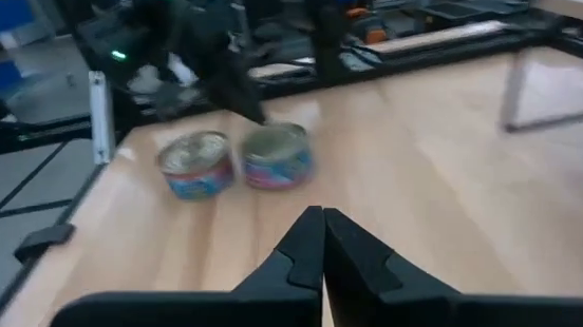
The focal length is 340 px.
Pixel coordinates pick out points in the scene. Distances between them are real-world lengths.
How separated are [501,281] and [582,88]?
353 mm

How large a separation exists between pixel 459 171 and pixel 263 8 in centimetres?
252.6

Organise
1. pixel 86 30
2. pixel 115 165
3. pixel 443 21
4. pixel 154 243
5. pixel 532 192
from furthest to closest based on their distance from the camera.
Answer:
pixel 443 21 > pixel 115 165 > pixel 86 30 > pixel 154 243 > pixel 532 192

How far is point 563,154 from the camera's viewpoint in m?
0.34

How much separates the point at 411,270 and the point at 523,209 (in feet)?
0.94

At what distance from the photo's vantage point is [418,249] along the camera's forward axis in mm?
278

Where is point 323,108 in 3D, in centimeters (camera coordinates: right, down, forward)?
(5.0, -8.6, 53.0)

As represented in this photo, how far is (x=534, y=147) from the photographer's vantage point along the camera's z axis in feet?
1.17

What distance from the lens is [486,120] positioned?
0.42m

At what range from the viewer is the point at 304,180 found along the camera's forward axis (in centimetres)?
38.4

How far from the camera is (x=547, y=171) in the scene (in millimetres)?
323

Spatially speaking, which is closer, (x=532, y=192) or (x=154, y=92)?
(x=532, y=192)

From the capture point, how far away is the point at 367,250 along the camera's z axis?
7.4 centimetres

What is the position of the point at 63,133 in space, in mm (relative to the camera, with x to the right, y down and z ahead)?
(-411, -54, 610)

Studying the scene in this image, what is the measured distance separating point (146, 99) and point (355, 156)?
0.43 m

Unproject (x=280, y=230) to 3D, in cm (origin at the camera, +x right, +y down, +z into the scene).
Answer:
(-1.1, 6.4, 32.6)

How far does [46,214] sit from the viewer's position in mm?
2089

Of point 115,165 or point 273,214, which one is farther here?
point 115,165

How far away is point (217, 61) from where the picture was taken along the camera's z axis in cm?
39.0

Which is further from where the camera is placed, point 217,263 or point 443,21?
point 443,21

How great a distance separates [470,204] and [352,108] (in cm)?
24.8

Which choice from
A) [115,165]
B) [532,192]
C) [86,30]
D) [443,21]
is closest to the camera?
[532,192]
